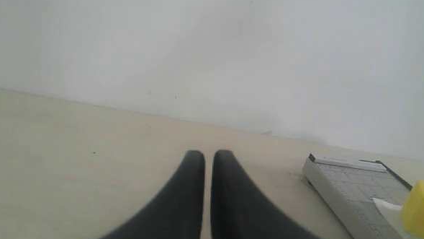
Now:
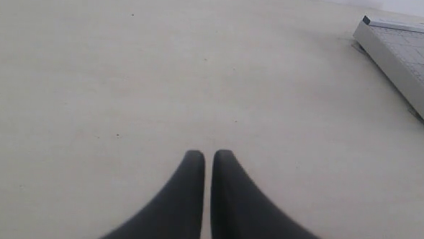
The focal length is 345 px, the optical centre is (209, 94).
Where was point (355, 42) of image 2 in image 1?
[304, 177]
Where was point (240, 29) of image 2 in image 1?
hidden
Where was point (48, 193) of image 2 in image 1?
out of view
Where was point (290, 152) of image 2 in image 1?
out of view
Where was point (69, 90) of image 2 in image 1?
[19, 237]
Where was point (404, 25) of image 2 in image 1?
[345, 162]
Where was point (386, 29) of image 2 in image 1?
[329, 166]
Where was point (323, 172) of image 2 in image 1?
out of view
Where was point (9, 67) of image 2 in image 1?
out of view
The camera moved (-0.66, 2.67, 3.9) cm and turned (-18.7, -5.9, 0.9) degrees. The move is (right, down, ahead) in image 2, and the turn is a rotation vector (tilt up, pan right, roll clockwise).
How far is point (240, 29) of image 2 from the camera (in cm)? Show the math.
Match in image 1: hidden, so can't triangulate
Estimated depth: about 54.3 cm
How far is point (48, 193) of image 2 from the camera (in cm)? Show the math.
Match in image 1: out of view, so can't triangulate
Estimated depth: about 27.5 cm
